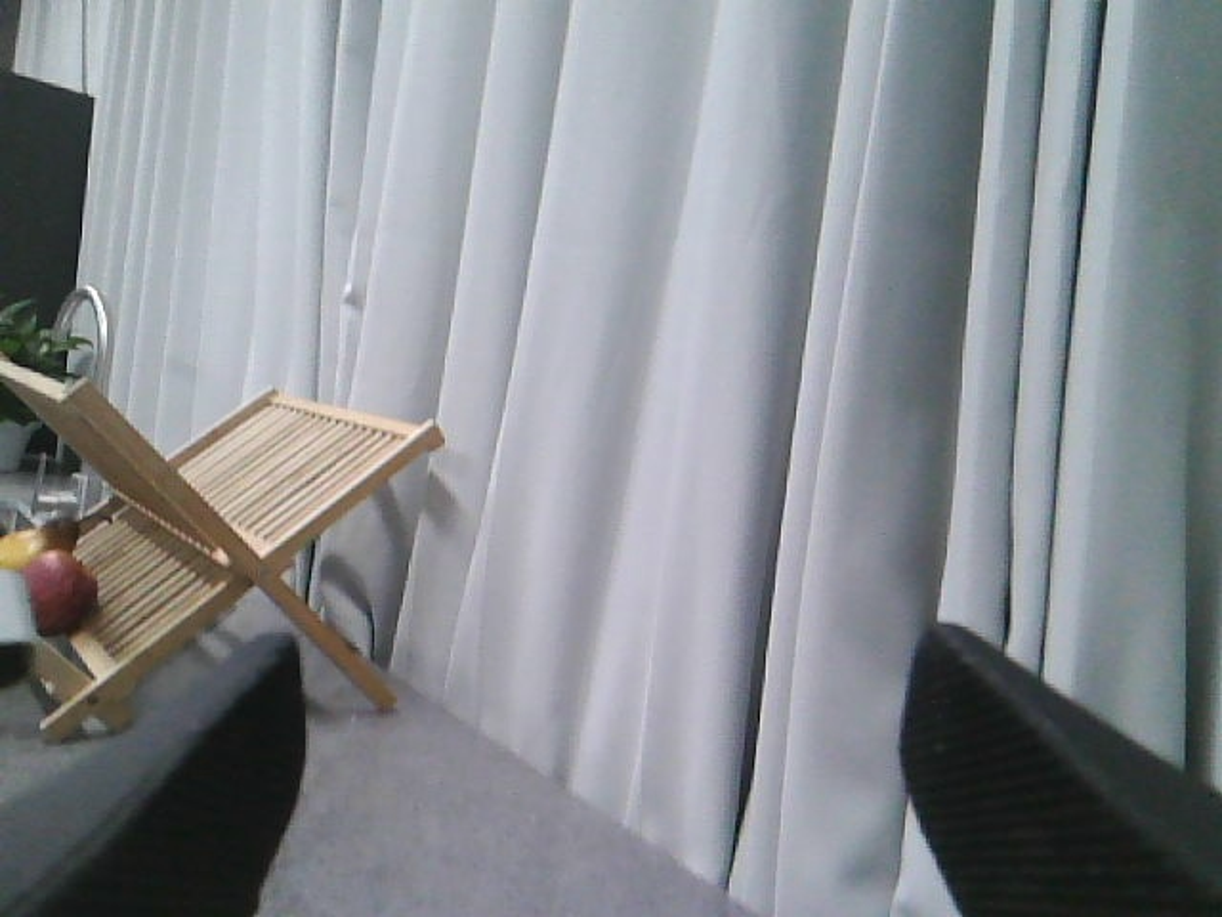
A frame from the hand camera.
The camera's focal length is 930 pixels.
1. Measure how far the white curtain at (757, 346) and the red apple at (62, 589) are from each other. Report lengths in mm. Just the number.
662
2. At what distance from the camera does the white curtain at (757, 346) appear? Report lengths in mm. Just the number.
683
